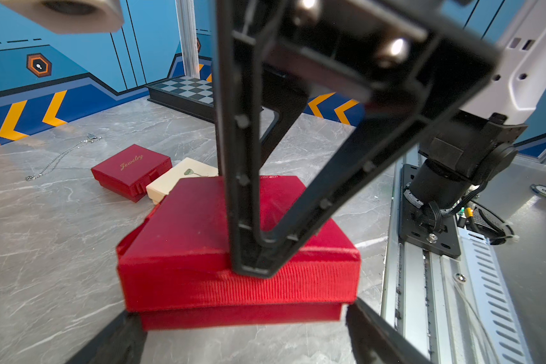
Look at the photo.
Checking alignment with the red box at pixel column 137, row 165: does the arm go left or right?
left
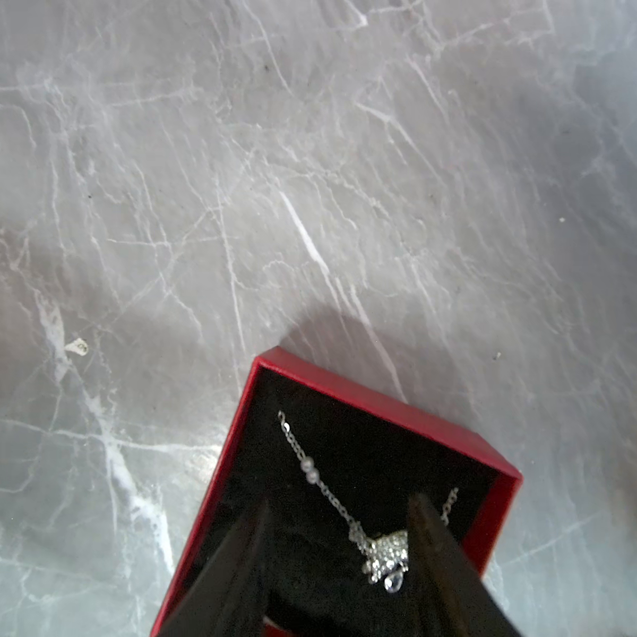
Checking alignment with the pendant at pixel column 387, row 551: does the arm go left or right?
right
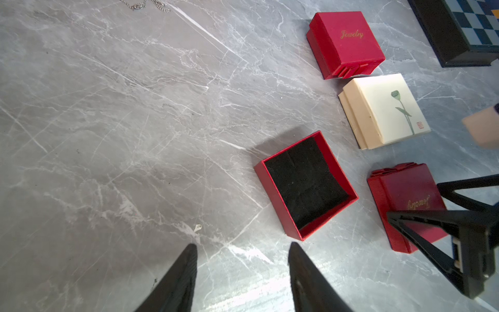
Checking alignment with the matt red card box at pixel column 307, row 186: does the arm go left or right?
right
